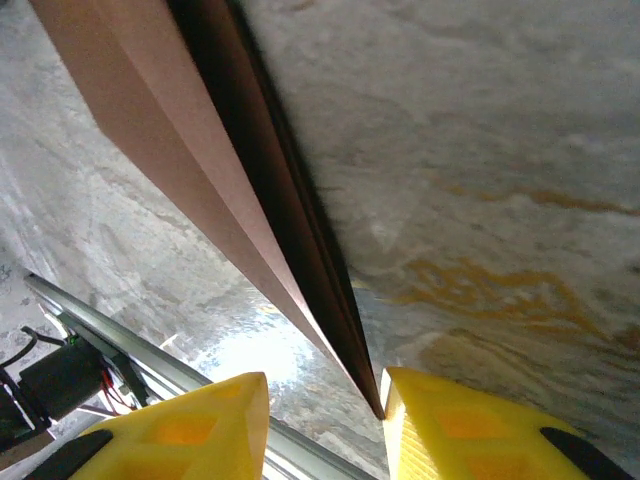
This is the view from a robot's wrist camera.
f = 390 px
Q: Give the depth of the point at (451, 368) relative to the camera. (Unit: cm)
A: 8.2 cm
Q: what's the gap in depth from the point at (140, 39) to the point at (31, 282)
(Unit: cm)
A: 49.5 cm
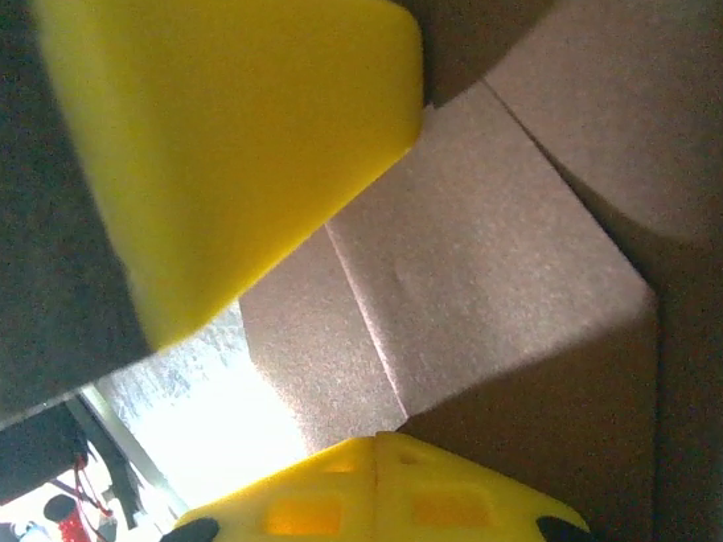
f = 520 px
Q: Give the depth of the point at (447, 506) relative to the camera. (Unit: cm)
A: 7.2 cm
Q: what's the gap in depth from the point at (480, 497) to the point at (325, 302)
(Unit: cm)
A: 2.3 cm
